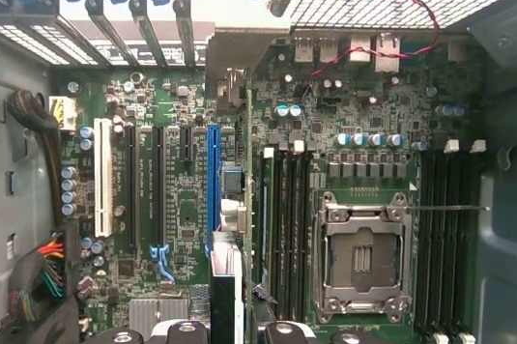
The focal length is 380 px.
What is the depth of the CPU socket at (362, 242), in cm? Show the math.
Actual size ≈ 8.4 cm
Edges: (361, 313), (363, 204)
Size in the image = √((363 − 361)² + (313 − 204)²) = 109 px
Depth = focal length × actual size / size in the image = 380 × 8.4 / 109 = 29.3 cm
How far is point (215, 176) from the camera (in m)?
0.284
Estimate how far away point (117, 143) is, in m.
0.284
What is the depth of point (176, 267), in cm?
29.2
